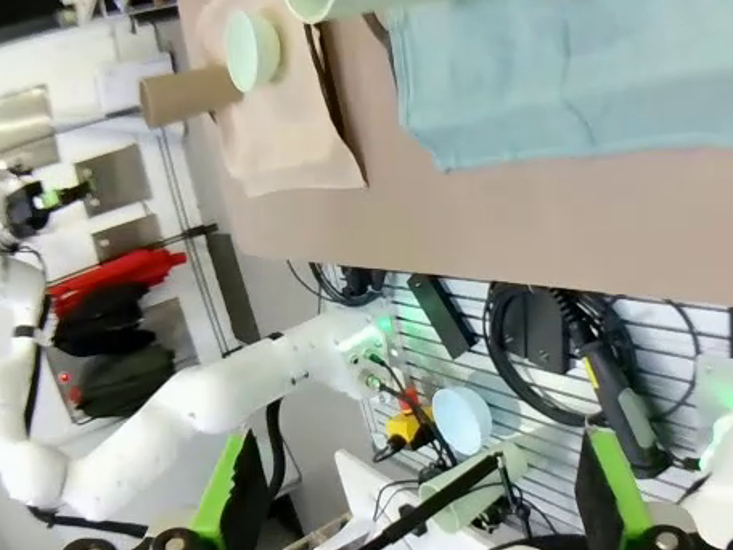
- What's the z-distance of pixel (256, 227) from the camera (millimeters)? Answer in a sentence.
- Pixel (256, 227) has a depth from the camera of 1064 millimeters.
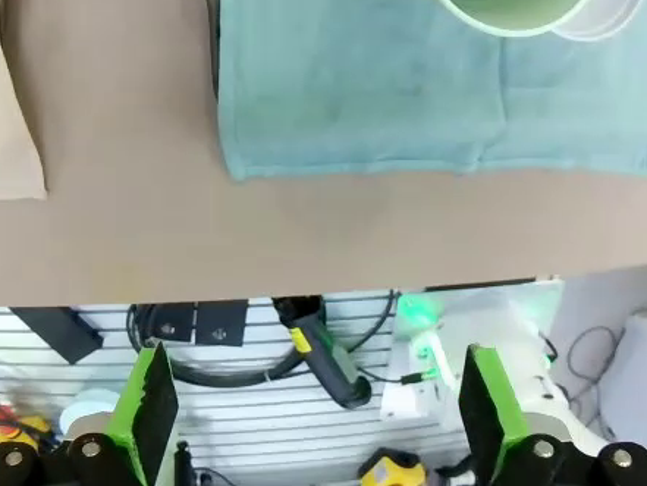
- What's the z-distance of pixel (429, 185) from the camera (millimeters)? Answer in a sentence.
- Pixel (429, 185) has a depth from the camera of 418 millimeters.
